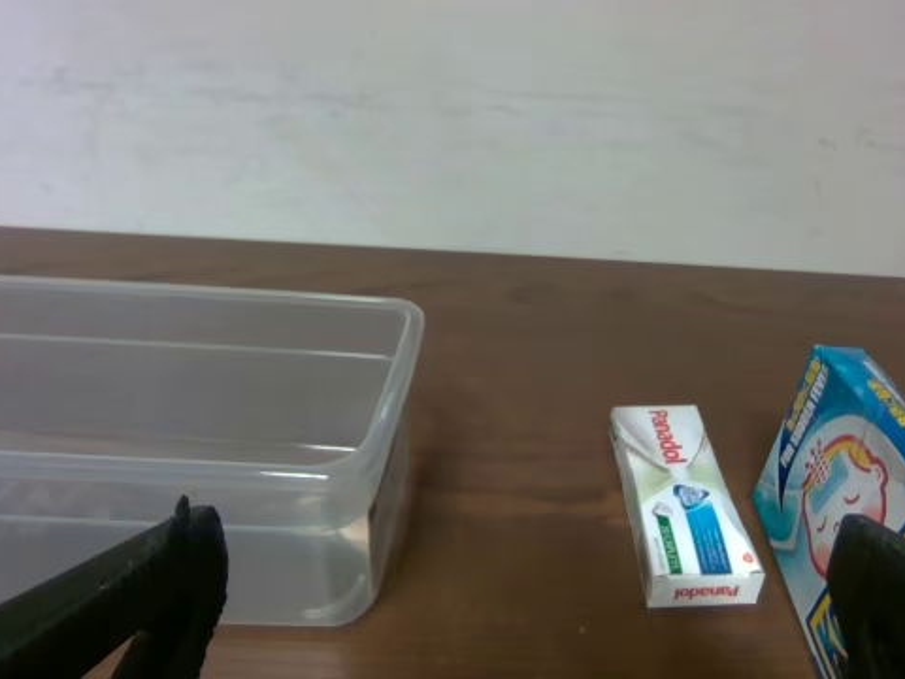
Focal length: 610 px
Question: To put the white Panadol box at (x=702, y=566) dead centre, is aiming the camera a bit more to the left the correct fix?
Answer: no

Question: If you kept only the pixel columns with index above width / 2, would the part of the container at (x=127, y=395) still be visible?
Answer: no

